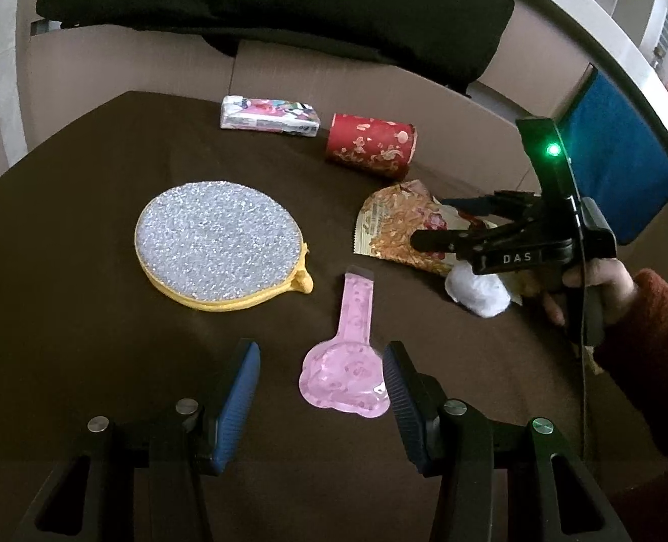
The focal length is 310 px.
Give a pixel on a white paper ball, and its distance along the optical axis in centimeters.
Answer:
(478, 293), 21.3 centimeters

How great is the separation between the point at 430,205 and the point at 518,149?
238 mm

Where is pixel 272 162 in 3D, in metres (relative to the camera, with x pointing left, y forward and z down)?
(0.057, 0.275, -0.102)

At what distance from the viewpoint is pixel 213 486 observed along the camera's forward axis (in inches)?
4.01

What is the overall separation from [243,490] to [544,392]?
227 mm

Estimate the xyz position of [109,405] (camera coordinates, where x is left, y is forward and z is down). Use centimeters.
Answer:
(10.2, 10.5, 6.3)

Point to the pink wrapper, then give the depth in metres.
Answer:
[347, 369], 0.161 metres

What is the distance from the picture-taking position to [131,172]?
20.6cm

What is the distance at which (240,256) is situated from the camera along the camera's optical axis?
17.2 centimetres

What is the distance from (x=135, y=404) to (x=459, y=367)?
0.189m

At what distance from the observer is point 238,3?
234mm

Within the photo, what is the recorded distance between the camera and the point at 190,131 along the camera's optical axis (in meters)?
0.273

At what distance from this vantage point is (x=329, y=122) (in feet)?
1.218

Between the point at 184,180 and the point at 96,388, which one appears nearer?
the point at 96,388

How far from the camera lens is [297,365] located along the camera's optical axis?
15.5cm

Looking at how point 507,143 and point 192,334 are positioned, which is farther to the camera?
point 507,143

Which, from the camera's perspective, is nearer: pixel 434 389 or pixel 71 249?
pixel 434 389

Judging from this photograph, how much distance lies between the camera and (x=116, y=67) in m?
0.296

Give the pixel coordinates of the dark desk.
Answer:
(41, 237)

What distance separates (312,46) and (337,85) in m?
0.063
